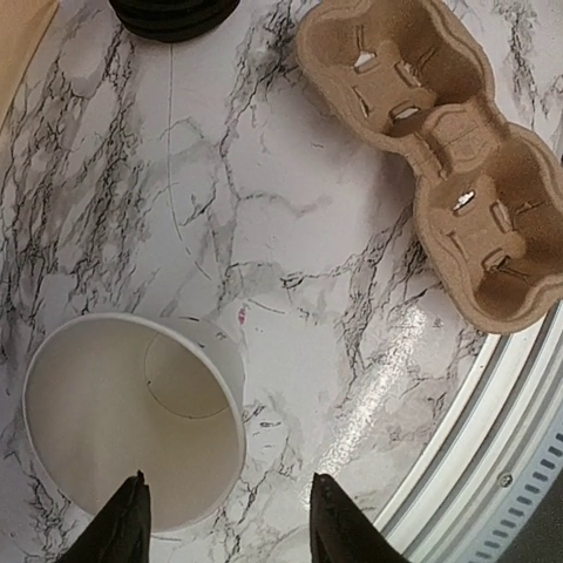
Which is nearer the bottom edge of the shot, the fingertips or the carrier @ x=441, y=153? the fingertips
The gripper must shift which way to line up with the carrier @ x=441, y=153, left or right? right
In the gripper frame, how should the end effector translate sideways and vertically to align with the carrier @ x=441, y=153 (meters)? right 0.110 m / up 0.078 m
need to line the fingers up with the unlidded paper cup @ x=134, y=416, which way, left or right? left
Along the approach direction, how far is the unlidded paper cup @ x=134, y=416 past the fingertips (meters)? about 0.099 m
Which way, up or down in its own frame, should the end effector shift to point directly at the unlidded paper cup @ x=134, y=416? down
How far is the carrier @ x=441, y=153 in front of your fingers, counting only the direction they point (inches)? about 5.0 in
